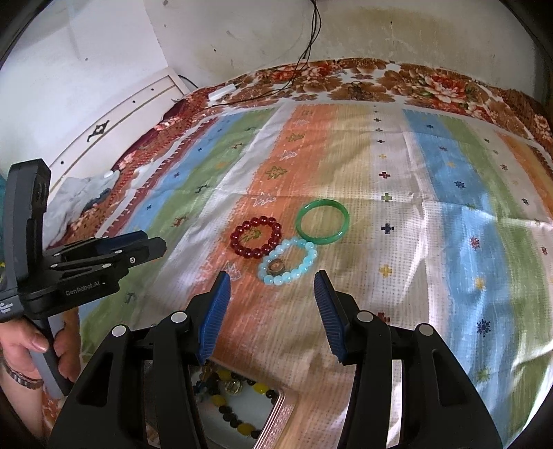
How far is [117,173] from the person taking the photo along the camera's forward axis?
0.60 metres

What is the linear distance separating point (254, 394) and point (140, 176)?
640 millimetres

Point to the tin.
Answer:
(273, 411)

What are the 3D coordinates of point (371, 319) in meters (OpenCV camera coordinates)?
(0.038, 0.037, 0.072)

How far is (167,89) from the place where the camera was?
91.3 cm

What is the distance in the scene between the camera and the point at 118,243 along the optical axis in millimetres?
170

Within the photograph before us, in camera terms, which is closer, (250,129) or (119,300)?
(119,300)

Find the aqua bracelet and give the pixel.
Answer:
(289, 261)

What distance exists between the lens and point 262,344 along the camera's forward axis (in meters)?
0.19

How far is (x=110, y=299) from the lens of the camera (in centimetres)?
26.4

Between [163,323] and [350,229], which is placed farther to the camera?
[350,229]

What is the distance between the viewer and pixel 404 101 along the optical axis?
486 mm

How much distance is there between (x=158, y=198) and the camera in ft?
1.40

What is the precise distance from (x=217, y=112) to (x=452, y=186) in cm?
78.9

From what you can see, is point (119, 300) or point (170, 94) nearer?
point (119, 300)

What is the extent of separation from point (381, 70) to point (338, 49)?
0.22 m

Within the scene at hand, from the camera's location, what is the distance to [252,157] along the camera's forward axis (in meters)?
0.43

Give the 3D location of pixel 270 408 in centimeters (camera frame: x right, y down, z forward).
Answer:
(-0.5, 16.9, 14.4)

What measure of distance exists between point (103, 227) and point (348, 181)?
580mm
